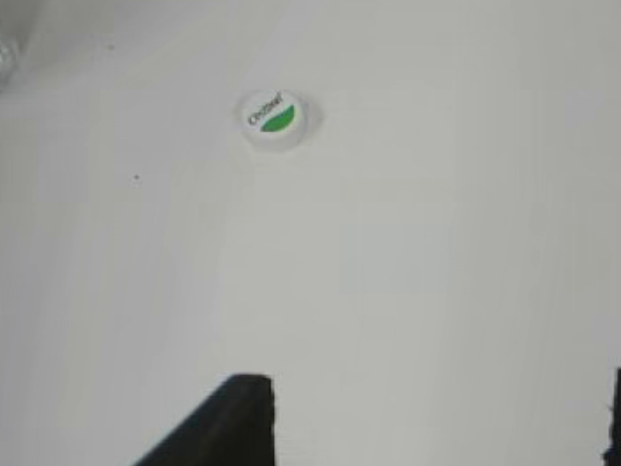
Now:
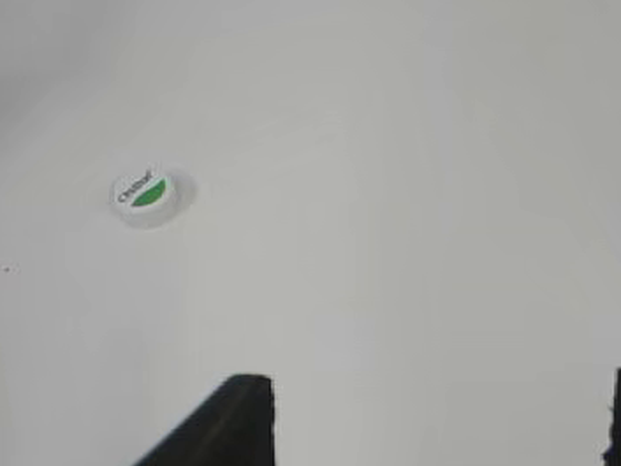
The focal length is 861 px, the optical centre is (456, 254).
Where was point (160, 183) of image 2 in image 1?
[290, 110]
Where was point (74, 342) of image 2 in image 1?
[192, 263]
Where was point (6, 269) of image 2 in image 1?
[136, 177]
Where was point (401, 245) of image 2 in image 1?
[513, 215]
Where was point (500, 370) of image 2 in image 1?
[588, 366]
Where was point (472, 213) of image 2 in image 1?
[590, 191]
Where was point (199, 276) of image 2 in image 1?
[314, 216]
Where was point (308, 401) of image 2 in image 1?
[400, 364]
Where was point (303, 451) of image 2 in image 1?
[388, 413]
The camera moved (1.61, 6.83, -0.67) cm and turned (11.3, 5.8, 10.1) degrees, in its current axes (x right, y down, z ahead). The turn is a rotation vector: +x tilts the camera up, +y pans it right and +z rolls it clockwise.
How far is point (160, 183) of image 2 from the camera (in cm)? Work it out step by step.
Match in image 1: (290, 110)
Lens distortion: small
Without the rotation = (290, 110) rotated by (-11.3, -5.8, -10.1) degrees = (192, 318)
Disparity in y = 318 − 183 = 135 px
Pixels from centre = 318 − 254 = 64 px
Depth = (focal length × move down − pixels from centre × move ahead) / disparity = (861 × 6.83 − 64 × (-0.67)) / 135 = (5880.63 − (-42.88)) / 135 = 5923.51 / 135 = 43.9 cm
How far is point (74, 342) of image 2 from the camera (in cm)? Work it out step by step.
Match in image 1: (192, 263)
Lens distortion: small
Without the rotation = (192, 263) rotated by (-11.3, -5.8, -10.1) degrees = (106, 496)
Disparity in y = 496 − 342 = 154 px
Pixels from centre = 496 − 254 = 242 px
Depth = (focal length × move down − pixels from centre × move ahead) / disparity = (861 × 6.83 − 242 × (-0.67)) / 154 = (5880.63 − (-162.14)) / 154 = 6042.77 / 154 = 39.2 cm
